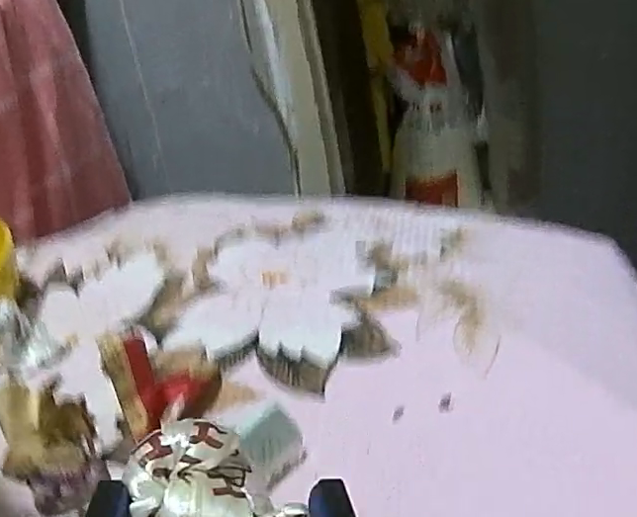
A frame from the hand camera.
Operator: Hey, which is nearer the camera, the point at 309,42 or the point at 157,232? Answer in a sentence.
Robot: The point at 157,232 is closer to the camera.
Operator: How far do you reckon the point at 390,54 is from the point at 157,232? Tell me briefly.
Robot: Straight line: 51.2in.
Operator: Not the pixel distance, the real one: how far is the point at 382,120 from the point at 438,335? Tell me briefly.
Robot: Around 55.8in.
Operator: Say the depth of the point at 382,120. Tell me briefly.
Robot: 63.2in, roughly.
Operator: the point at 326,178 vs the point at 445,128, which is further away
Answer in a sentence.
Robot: I'd go with the point at 445,128.
